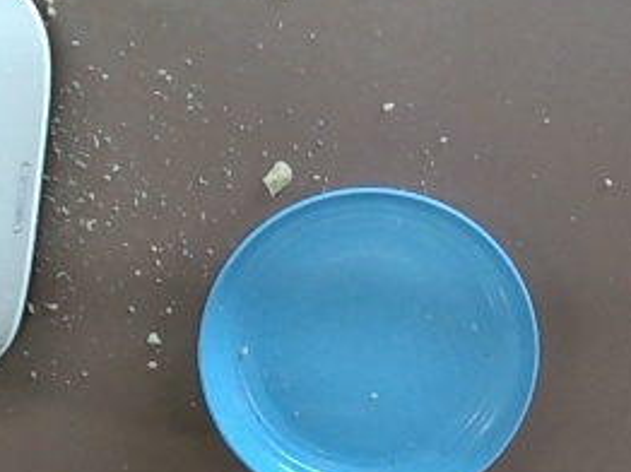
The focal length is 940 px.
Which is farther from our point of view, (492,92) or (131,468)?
(131,468)

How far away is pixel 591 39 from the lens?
1.765 ft

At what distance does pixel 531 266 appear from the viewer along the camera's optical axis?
0.558 metres

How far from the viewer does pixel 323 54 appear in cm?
54.3

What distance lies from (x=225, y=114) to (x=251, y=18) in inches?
2.18

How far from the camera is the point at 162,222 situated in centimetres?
55.9

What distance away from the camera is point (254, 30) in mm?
542

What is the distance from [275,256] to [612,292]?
20.6cm

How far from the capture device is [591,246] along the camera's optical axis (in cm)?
55.5

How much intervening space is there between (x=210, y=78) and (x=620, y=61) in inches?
9.27

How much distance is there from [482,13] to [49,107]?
9.90 inches

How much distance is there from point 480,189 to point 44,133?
0.816 ft

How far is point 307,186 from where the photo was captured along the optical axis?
0.554 m

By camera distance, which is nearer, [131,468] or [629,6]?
[629,6]

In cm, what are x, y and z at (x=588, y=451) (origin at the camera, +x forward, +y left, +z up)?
(57.4, -17.4, -13.7)

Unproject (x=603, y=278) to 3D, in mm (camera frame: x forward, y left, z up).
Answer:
(558, -175, -26)

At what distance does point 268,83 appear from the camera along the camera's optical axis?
54.6 centimetres

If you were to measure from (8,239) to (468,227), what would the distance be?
0.817 ft

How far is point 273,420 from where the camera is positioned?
1.863 ft

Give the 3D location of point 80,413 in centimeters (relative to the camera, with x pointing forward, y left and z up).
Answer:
(57.7, 14.4, -10.9)
